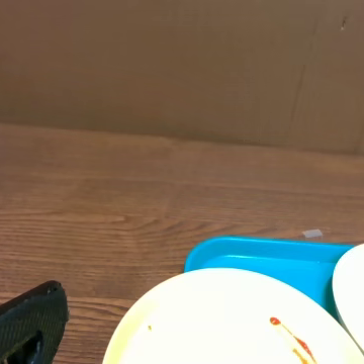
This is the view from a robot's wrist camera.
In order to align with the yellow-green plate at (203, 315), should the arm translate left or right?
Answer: Left.
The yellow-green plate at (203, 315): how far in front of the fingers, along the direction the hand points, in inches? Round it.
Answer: About 5 in.
